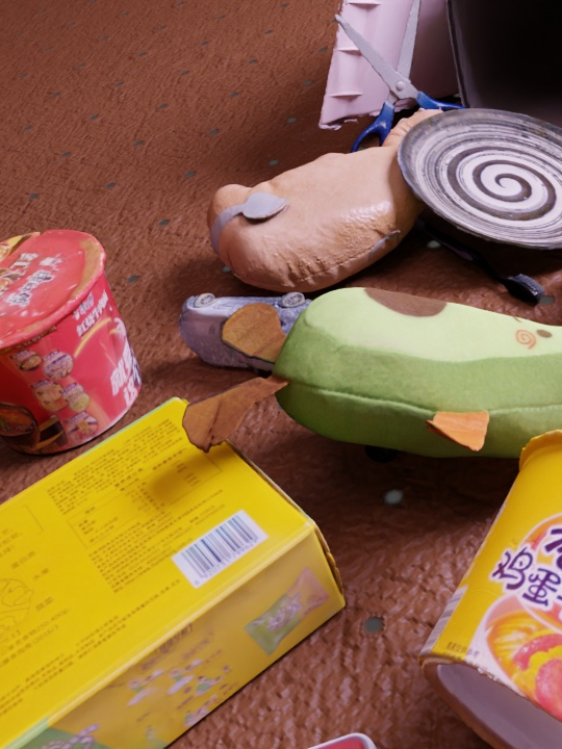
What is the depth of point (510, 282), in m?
0.724
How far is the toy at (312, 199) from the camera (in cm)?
76.1
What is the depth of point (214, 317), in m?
0.650
